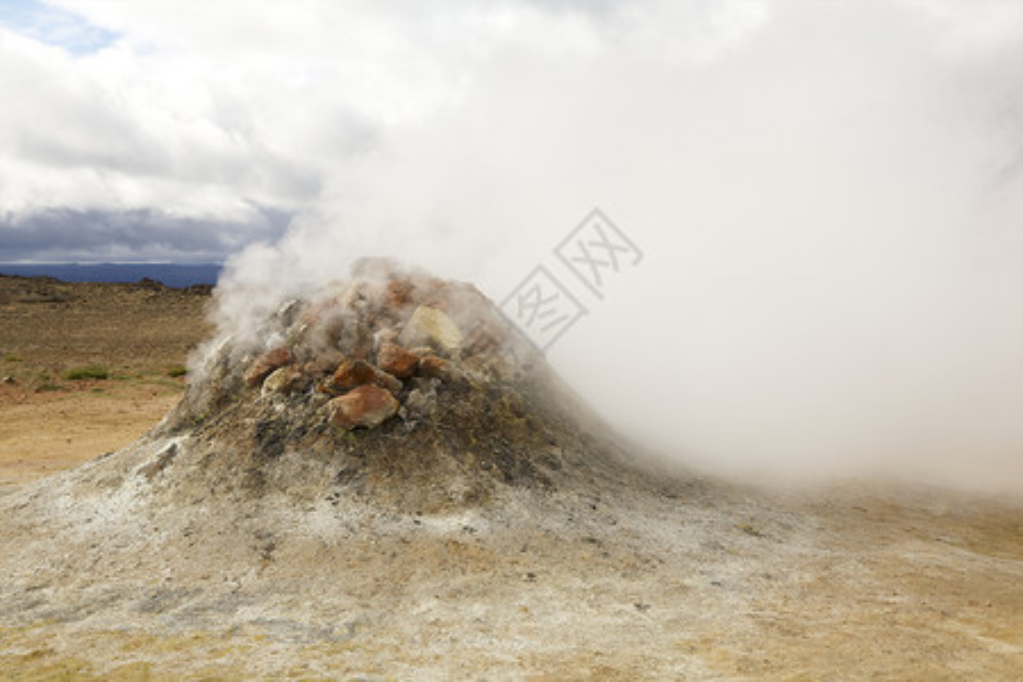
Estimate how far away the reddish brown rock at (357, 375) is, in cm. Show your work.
Edges: (333, 376), (376, 376)
Real span ≈ 33.6 cm
Span in the image = 376 - 333 = 43 px
Focal length ≈ 710 px
Depth = focal length * real span / span in the image = 710 * 33.6 / 43 = 554.8 cm
